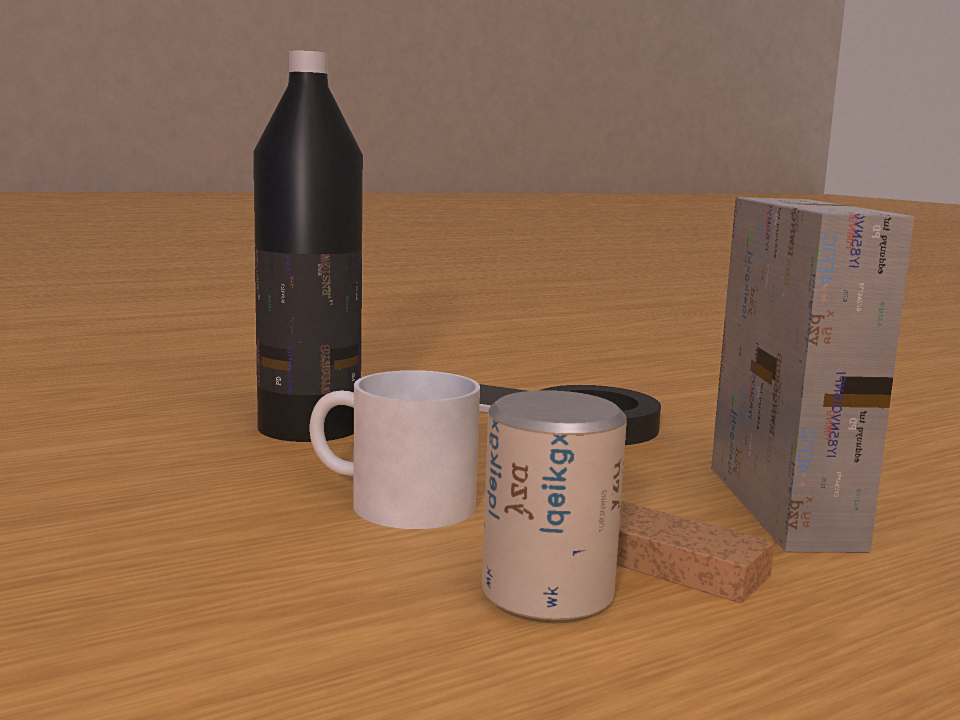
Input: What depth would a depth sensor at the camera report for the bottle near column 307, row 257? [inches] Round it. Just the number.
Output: 30
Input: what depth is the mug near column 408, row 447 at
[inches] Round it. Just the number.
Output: 25
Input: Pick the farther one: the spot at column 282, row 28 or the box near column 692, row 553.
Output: spot at column 282, row 28
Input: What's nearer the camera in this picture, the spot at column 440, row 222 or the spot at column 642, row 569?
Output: spot at column 642, row 569
